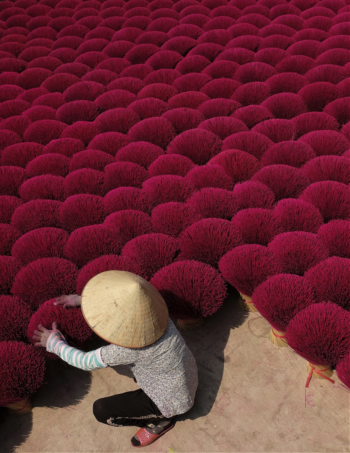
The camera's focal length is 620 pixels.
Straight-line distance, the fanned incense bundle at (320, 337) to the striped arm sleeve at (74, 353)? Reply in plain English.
I'd say 1.18 meters.

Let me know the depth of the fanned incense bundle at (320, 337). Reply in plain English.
That's 3.00 meters.

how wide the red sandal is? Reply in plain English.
Around 0.08 meters across.

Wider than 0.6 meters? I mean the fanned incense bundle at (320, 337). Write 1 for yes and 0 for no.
0

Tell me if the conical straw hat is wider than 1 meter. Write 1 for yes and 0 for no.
0

